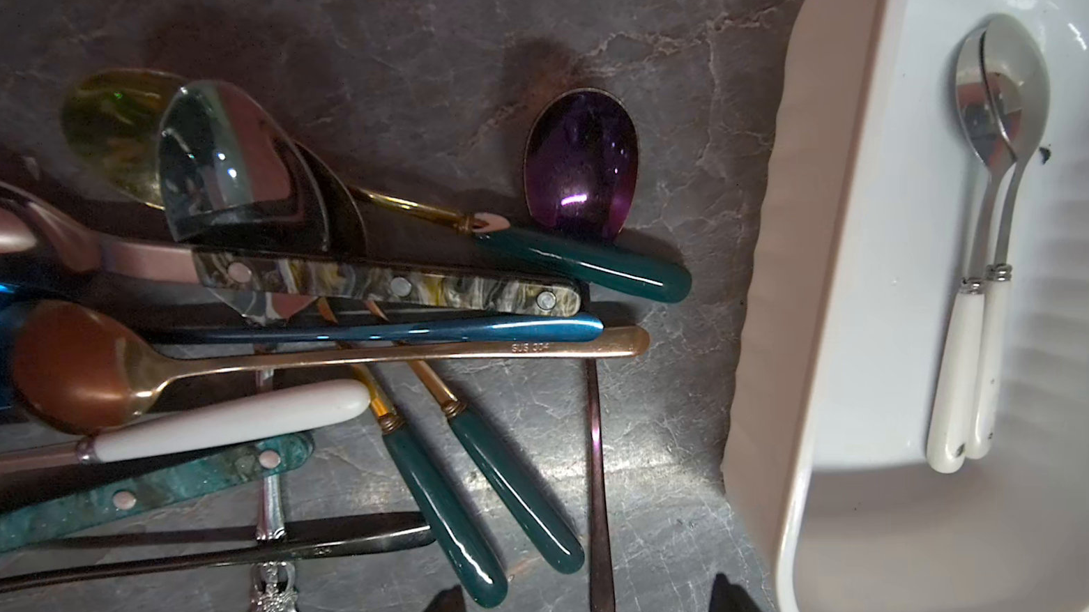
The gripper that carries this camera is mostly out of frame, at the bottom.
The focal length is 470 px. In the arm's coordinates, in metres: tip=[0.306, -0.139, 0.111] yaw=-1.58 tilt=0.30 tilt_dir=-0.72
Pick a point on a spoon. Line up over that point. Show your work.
Spoon: at (1011, 56)
Where the gripper would land: (542, 417)
Error right in the picture ≈ 0.187 m
Error up in the picture ≈ 0.131 m
Picture right, in the arm's axes = (cos(yaw), sin(yaw)) = (cos(-1.58), sin(-1.58)) = (-0.009, -1.000)
Picture up, in the arm's axes = (-sin(yaw), cos(yaw)) = (1.000, -0.009)
Move = error right * picture right + error up * picture up = 0.187 * (-0.009, -1.000) + 0.131 * (1.000, -0.009) = (0.129, -0.188) m
Target = tip + move = (0.306, -0.139) + (0.129, -0.188) = (0.435, -0.327) m
Distance to move = sqrt(0.129^2 + (-0.188)^2) = 0.228 m
Lined up to begin with (within 0.02 m)? 0.228 >= 0.02, so no
